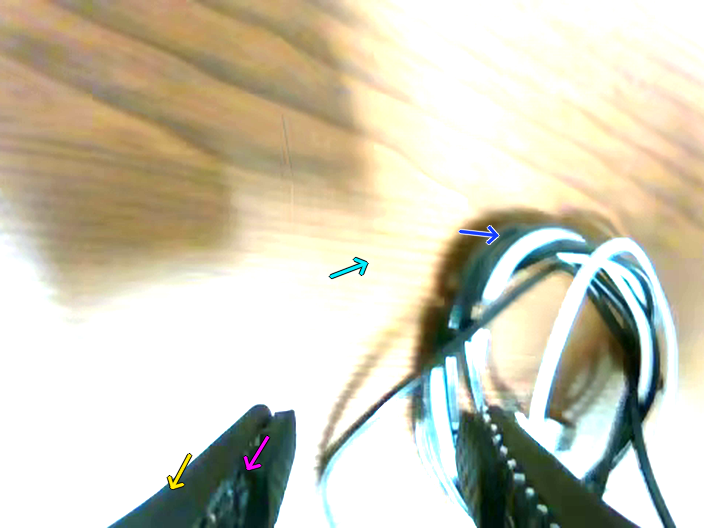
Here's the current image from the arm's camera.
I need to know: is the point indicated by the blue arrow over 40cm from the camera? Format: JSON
{"estimate": false}
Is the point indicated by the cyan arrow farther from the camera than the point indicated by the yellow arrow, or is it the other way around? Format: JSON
{"estimate": "point indicated by the cyan arrow"}
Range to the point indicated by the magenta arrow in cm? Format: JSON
{"estimate_cm": 7.7}
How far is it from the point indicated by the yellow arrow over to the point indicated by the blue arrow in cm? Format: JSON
{"estimate_cm": 13.6}
